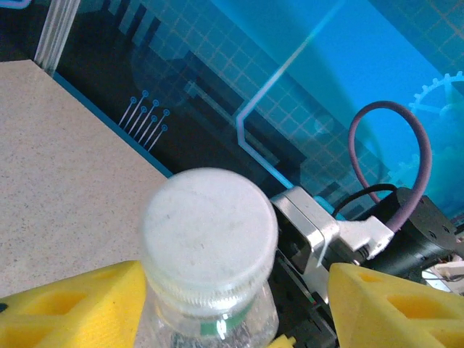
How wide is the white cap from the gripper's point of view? Measured across, the white cap comes to 3.5 cm.
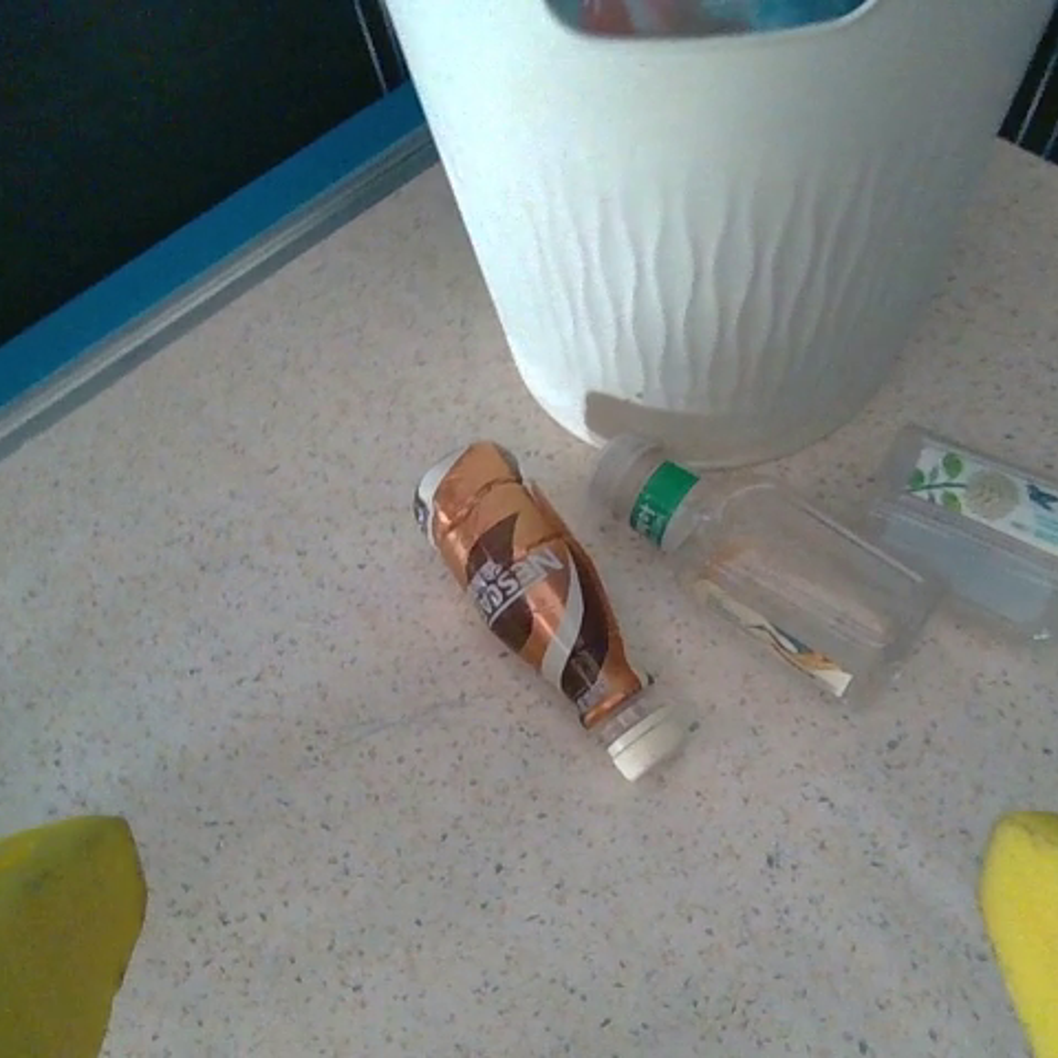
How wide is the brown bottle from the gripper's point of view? Measured across, the brown bottle comes to 5.0 cm.
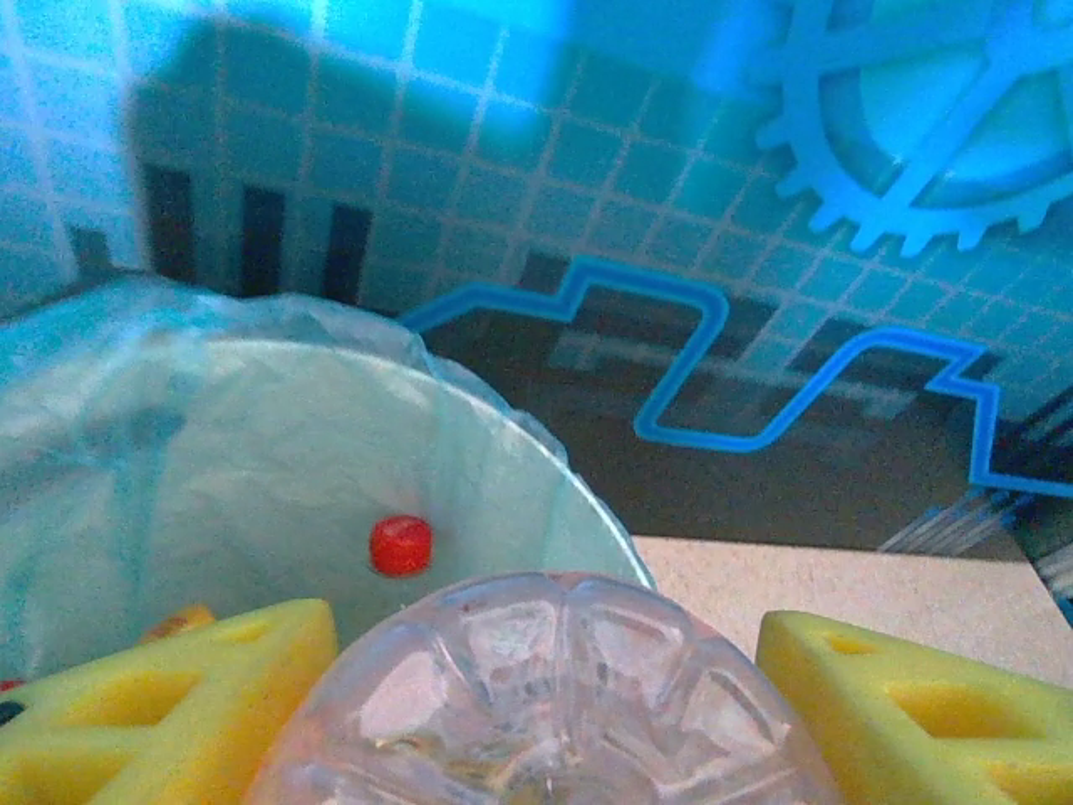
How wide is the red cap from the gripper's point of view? Measured across, the red cap comes to 3.0 cm.
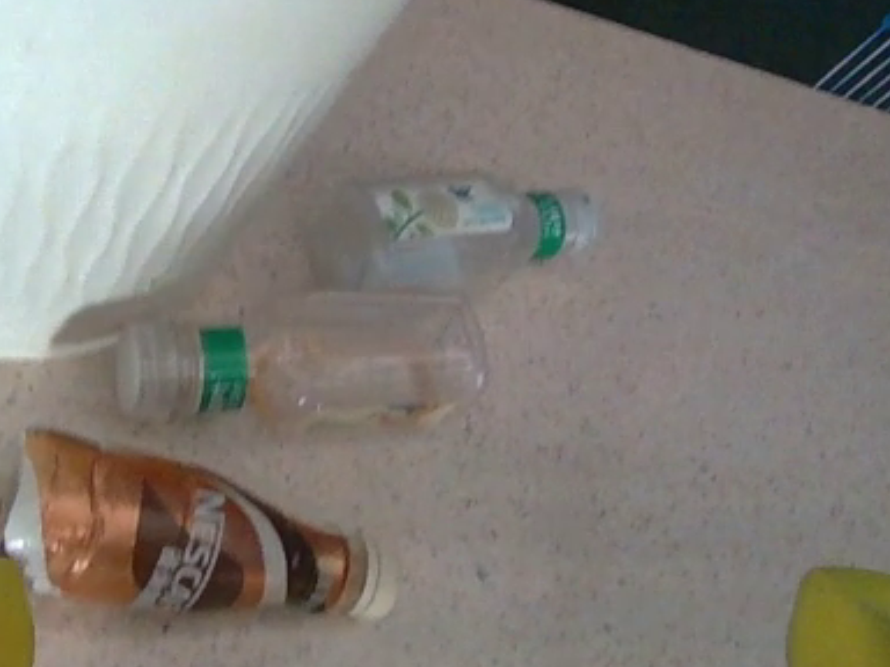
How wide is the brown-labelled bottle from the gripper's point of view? Measured across, the brown-labelled bottle comes to 5.0 cm.
